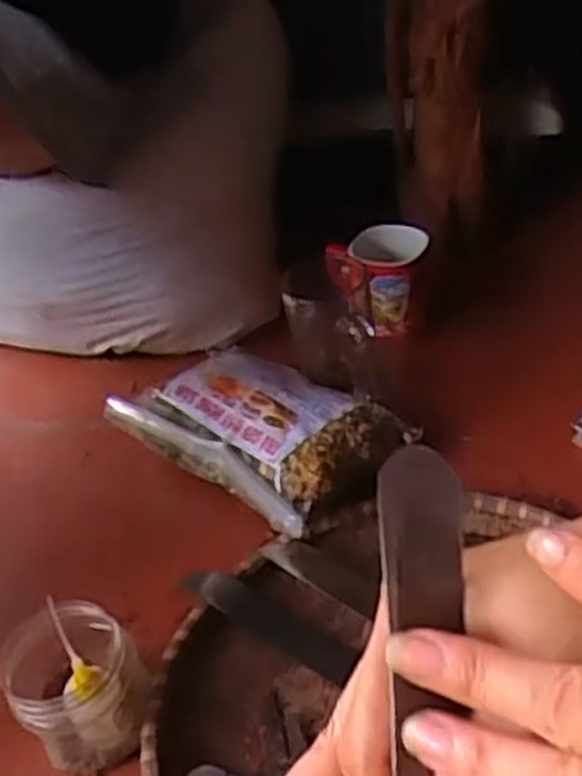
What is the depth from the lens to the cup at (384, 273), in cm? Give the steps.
Opposite edges: (387, 224), (387, 335)
Physical size parallel to the image plane ≈ 10.8 cm
Size in the image = 335 - 224 = 111 px
Focal length ≈ 910 px
Distance from the camera = focal length × physical size / size in the image = 910 × 10.8 / 111 = 88.5 cm
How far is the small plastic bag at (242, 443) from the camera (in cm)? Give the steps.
Opposite edges: (105, 407), (418, 434)
Physical size parallel to the image plane ≈ 26.1 cm
Size in the image = √((418 - 105)² + (434 - 407)²) = 314 px
Distance from the camera = focal length × physical size / size in the image = 910 × 26.1 / 314 = 75.6 cm
